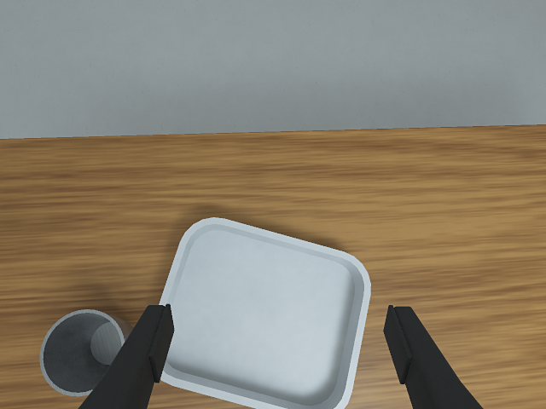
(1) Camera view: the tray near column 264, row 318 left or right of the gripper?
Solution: left
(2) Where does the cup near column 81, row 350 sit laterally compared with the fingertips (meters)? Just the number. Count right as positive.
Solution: -0.199
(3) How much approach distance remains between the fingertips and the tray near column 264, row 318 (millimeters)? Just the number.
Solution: 215
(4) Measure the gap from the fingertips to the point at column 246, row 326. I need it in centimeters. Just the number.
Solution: 31.0
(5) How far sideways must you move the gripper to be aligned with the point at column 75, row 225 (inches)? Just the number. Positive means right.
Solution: -9.1
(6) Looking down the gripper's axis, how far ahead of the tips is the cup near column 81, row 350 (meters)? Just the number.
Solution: 0.169
